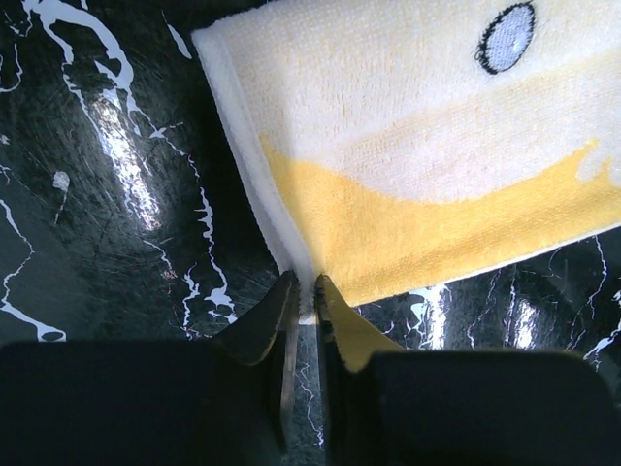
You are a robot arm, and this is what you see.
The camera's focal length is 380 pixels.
1. lateral delta fingertips to the towel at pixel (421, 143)
Right: 4.1 centimetres.
2. find the forward offset of the towel from the fingertips along the gripper's pointing direction
3.3 centimetres.
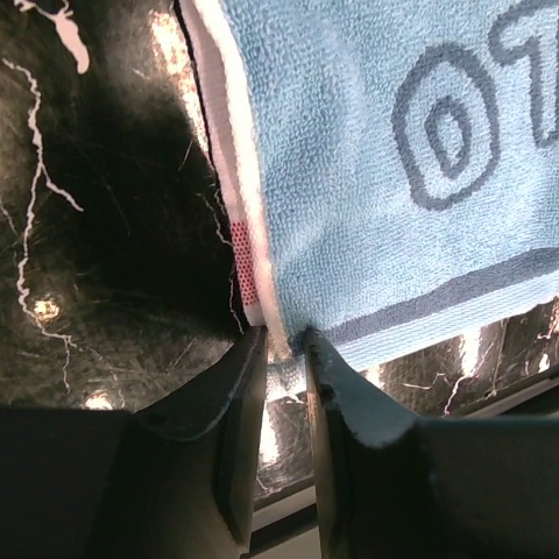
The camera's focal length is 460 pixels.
3. lateral delta fingertips to the towel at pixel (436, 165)
Right: 4.7 centimetres.
4. find the forward offset of the towel from the fingertips along the gripper's pointing direction
3.6 centimetres.
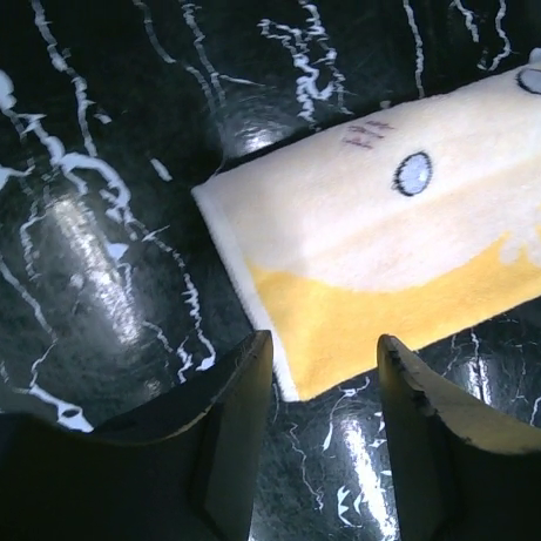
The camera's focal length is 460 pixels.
5. lateral delta fingertips to the yellow towel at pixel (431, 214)
Right: 4.8 centimetres.
6. find the forward offset of the yellow towel from the fingertips along the gripper's pointing direction
8.0 centimetres.
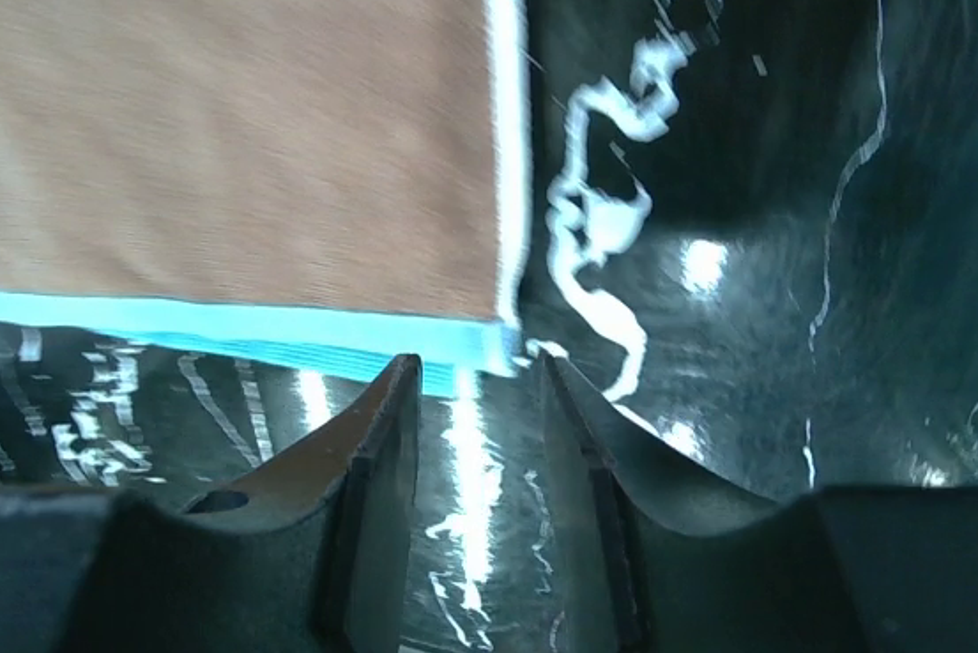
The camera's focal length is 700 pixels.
7. lateral delta fingertips to the towel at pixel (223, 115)
Left: 6.6 centimetres.
8. find the forward offset of the towel from the fingertips along the gripper's pointing direction
6.7 centimetres.
